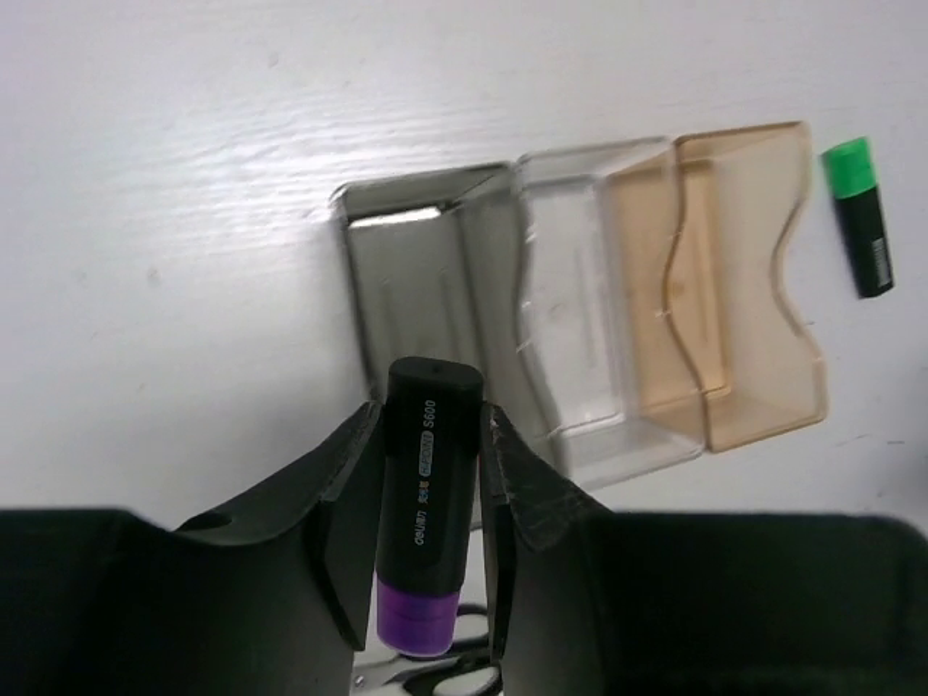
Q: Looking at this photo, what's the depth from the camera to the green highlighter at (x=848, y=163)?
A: about 36.0 centimetres
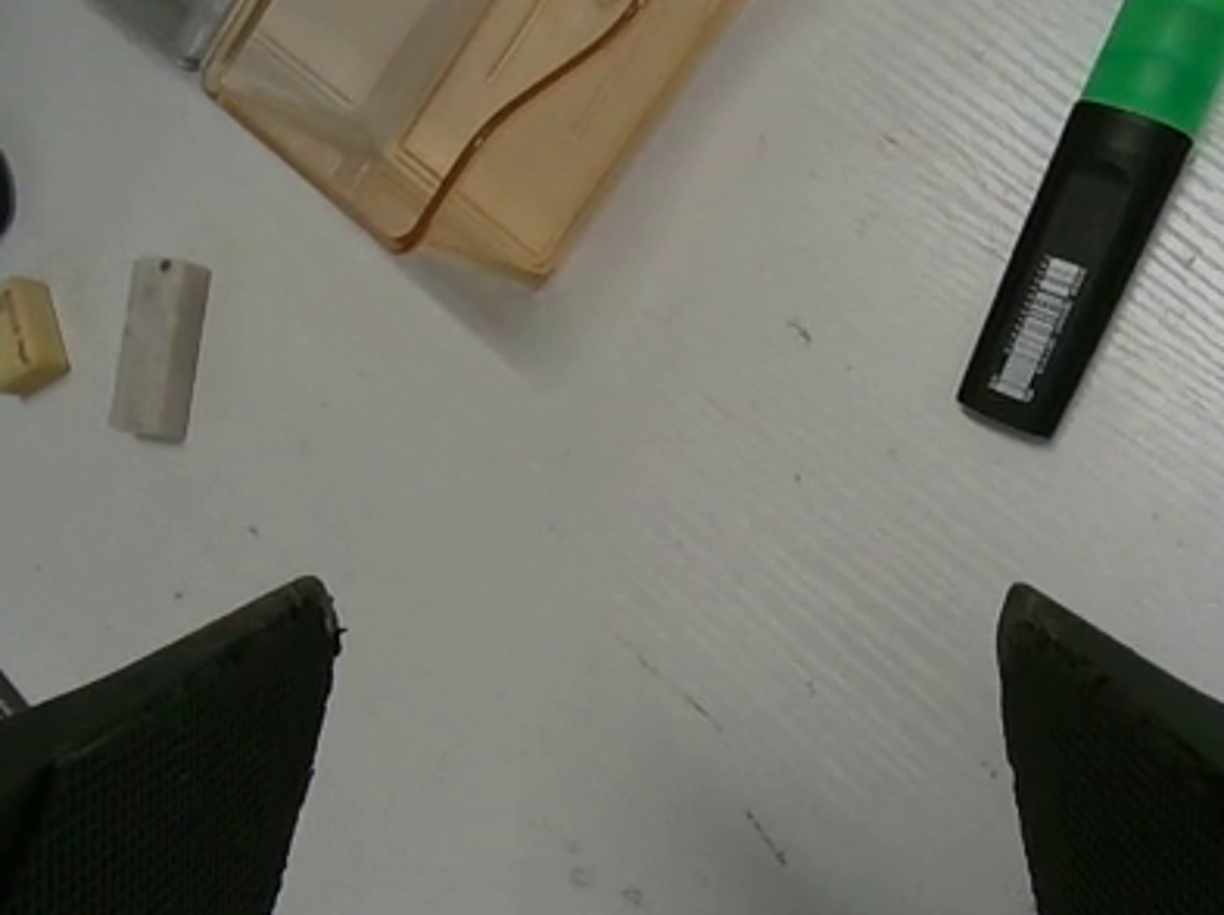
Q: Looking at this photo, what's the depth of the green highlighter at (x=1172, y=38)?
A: about 26.1 centimetres
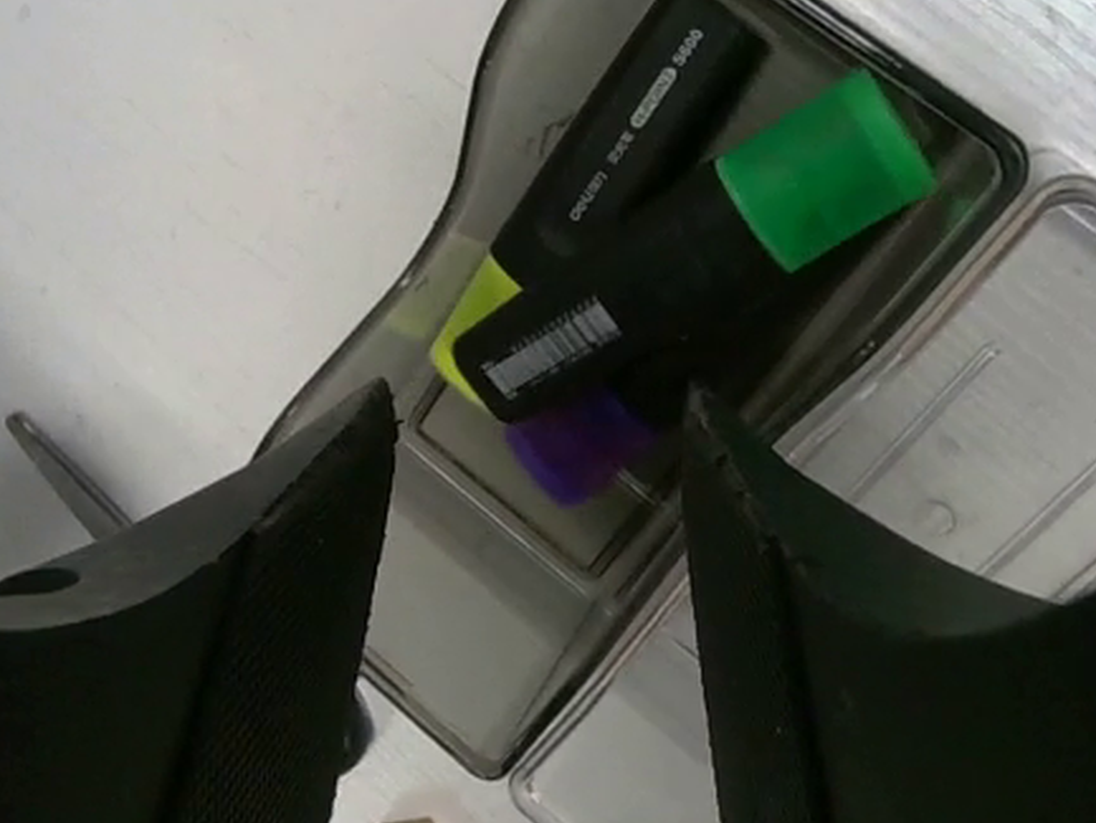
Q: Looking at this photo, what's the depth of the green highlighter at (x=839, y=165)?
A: about 17.2 centimetres
